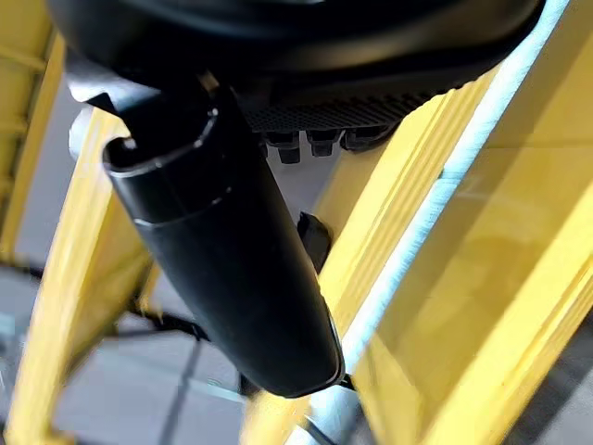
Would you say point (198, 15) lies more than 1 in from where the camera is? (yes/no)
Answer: yes
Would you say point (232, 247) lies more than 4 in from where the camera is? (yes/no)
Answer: no
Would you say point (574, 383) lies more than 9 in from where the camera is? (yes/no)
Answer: yes
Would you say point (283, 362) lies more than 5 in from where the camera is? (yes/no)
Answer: no
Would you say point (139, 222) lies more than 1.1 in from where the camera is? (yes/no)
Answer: yes
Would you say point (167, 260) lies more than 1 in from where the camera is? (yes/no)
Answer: yes
